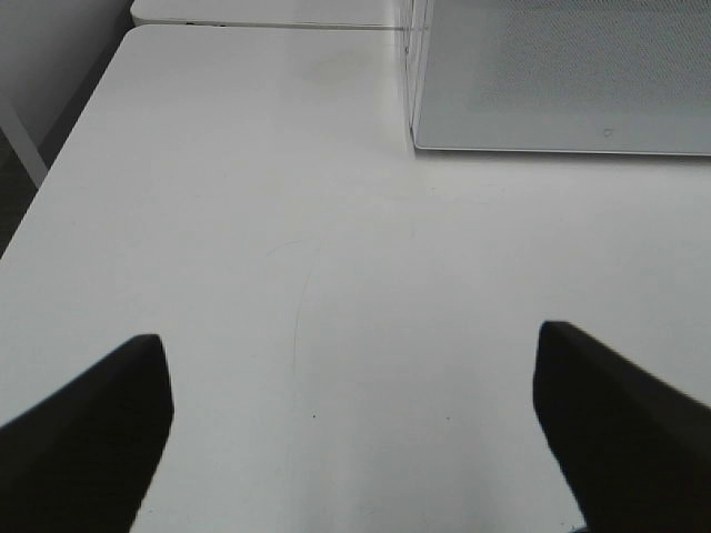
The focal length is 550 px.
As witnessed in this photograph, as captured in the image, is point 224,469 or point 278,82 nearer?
point 224,469

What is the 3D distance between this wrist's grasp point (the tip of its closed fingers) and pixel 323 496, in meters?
0.254

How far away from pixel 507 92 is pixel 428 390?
0.273 meters

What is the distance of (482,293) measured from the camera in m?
0.441

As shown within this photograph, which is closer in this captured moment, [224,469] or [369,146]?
[224,469]

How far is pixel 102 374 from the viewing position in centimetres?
9.8

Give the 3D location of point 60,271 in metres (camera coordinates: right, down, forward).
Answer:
(-0.240, 0.024, 0.454)

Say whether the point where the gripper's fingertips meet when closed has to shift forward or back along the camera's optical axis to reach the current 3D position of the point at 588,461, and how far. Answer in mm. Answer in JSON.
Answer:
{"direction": "back", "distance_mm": 21}

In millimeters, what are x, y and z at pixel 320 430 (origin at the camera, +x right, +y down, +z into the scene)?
(-22, 126, 368)

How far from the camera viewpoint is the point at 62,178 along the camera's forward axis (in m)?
0.528

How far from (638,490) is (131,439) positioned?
8.6 cm

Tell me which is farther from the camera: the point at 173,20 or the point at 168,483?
the point at 173,20

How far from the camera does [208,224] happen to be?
0.489 metres

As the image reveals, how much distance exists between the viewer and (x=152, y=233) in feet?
1.580

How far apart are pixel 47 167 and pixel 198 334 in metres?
0.371

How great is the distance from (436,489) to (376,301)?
0.473ft

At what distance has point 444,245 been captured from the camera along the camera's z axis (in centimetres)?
47.3

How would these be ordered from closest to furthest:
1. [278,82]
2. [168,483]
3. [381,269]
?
[168,483] < [381,269] < [278,82]

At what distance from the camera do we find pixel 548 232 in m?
0.485

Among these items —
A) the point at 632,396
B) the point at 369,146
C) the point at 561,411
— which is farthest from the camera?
the point at 369,146

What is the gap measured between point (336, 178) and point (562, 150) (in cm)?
22.3

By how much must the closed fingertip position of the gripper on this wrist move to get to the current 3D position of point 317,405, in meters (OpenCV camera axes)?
(-0.025, 0.081, 0.258)

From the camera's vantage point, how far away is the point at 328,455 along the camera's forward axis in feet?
1.171

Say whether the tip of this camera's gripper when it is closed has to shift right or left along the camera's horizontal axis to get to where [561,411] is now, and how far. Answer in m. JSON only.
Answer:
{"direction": "right", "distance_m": 0.041}

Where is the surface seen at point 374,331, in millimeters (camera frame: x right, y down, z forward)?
(16, 68, 418)

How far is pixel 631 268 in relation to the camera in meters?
0.459

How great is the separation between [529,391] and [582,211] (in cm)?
19.5
